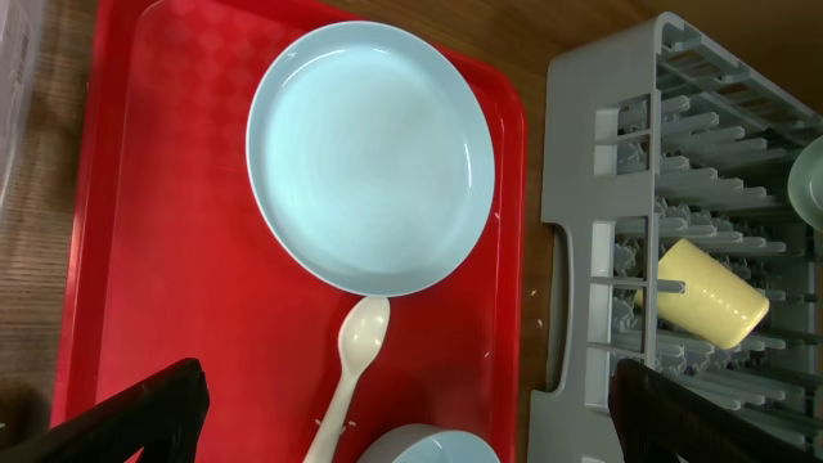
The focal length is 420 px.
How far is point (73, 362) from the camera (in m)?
0.20
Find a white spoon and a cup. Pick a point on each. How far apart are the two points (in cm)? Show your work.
White spoon: at (364, 327), depth ≈ 27.9 cm
Cup: at (718, 310), depth ≈ 34.2 cm
Gap in the image plane ≈ 28.6 cm
Depth gap = 34.2 - 27.9 = 6.3 cm
Distance = sqrt(gap in the image plane^2 + depth gap^2) = sqrt(28.6^2 + 6.3^2) = 29.3 cm
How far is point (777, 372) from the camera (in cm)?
48.8
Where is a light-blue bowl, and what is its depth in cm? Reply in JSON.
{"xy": [369, 154], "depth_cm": 29.4}
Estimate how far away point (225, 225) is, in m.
0.25
